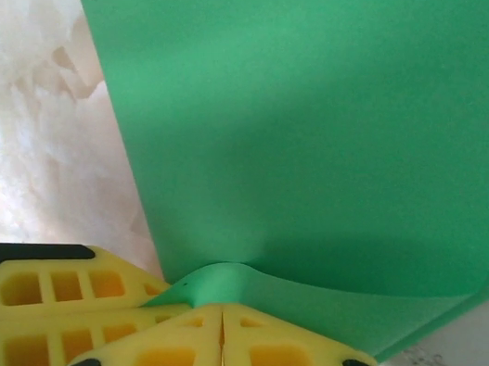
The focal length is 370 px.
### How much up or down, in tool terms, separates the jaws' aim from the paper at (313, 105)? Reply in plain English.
2.1 inches up relative to the gripper axis.

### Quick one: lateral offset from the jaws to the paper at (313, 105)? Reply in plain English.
Estimate: 0.7 inches to the right.

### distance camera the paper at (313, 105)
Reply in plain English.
That's 3.1 inches.

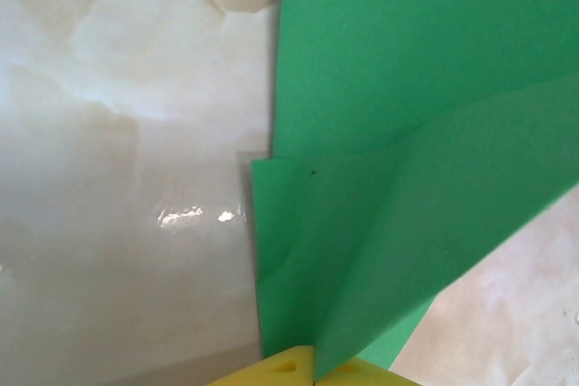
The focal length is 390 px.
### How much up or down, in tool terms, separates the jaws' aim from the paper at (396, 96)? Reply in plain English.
2.2 inches up relative to the gripper axis.

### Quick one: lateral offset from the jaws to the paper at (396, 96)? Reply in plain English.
Estimate: 0.8 inches to the right.

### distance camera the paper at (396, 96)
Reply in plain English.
That's 4.1 inches.

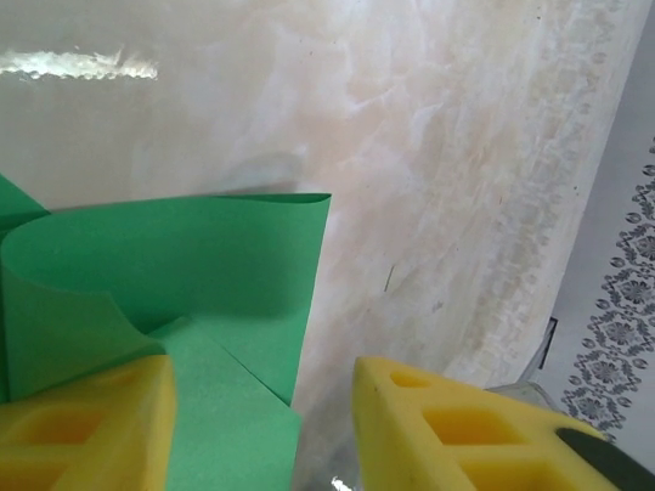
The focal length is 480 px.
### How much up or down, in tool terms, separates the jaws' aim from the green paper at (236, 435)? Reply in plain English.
1.1 inches down relative to the gripper axis.

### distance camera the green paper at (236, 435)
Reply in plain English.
That's 4.5 inches.

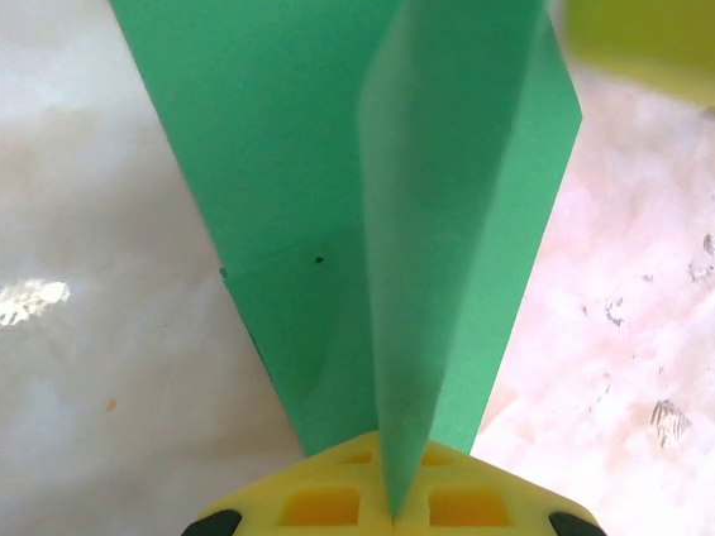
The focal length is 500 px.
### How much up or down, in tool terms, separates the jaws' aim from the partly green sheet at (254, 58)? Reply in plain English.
2.7 inches up relative to the gripper axis.

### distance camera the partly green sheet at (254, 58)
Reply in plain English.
That's 3.7 inches.

